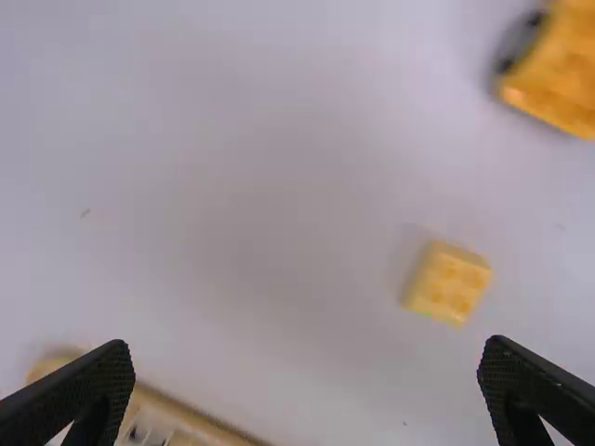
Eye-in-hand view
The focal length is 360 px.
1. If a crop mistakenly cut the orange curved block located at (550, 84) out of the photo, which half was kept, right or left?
left
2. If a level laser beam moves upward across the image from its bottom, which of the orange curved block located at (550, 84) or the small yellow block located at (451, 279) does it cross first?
the small yellow block
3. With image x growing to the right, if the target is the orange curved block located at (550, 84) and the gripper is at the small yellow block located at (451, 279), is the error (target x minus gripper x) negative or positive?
positive
